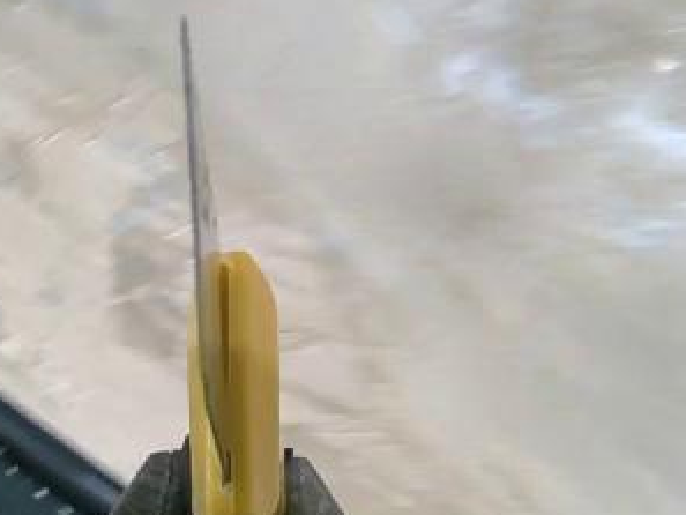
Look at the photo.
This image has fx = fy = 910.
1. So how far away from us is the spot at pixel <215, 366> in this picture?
It's 10.5 cm away.
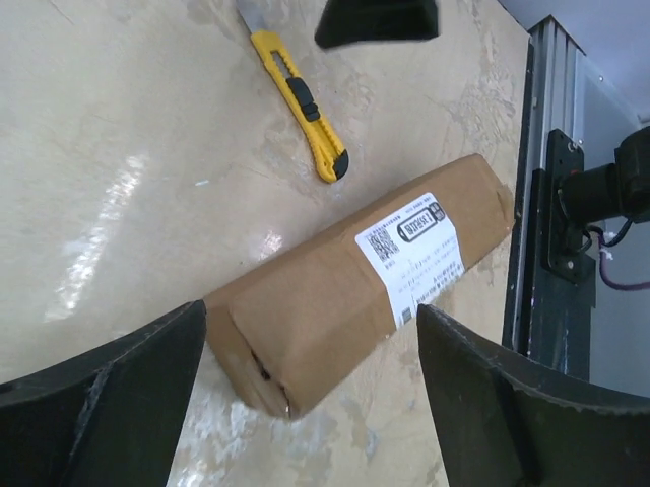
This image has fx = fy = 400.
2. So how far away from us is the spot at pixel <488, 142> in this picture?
It's 45.1 cm away.
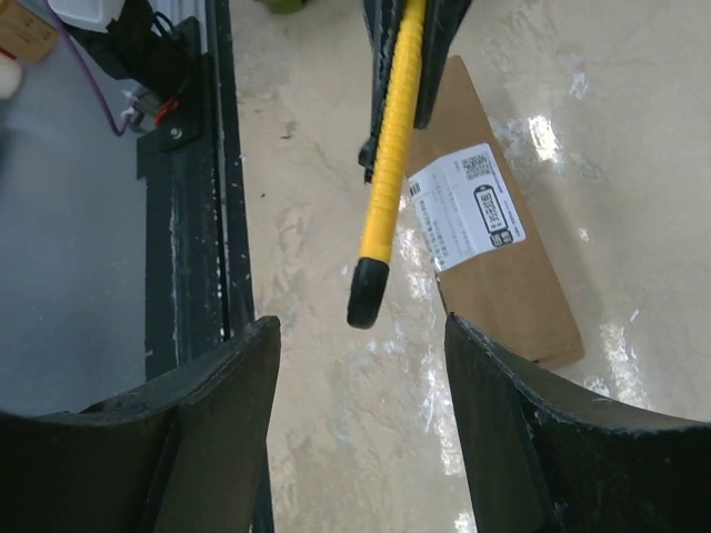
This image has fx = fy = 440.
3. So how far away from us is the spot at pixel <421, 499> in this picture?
It's 33.6 cm away.
